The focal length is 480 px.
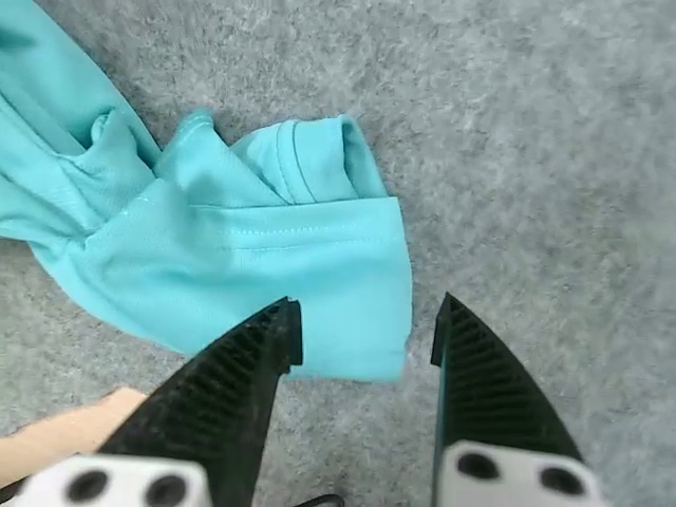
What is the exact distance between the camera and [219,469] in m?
0.079

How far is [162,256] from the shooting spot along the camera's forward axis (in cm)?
18.8

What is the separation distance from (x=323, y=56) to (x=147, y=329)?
0.134 meters

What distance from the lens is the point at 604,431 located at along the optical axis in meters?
0.267

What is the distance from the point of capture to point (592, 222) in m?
0.232

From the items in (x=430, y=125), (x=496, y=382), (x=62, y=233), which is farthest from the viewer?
(x=430, y=125)

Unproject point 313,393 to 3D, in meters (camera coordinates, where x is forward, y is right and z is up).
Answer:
(0.238, -0.009, -0.072)

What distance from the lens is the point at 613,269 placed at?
0.240m

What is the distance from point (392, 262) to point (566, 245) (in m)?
0.091

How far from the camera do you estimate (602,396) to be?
0.261 m

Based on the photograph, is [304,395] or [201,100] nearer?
[201,100]

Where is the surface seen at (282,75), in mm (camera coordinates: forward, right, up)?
(199, -20, 71)

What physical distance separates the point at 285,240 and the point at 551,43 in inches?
5.59

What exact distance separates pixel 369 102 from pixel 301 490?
198 millimetres

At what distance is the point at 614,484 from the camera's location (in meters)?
0.278

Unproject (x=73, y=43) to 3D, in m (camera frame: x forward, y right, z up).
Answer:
(0.176, -0.095, 0.075)

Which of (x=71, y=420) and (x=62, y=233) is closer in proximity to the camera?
(x=62, y=233)

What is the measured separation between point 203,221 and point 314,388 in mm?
101

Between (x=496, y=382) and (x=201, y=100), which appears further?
(x=201, y=100)

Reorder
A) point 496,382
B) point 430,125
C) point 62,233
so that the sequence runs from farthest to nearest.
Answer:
point 430,125 → point 62,233 → point 496,382

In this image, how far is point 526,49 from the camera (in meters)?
0.206

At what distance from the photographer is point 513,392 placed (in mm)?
94

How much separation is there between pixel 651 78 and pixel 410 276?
14.0 cm
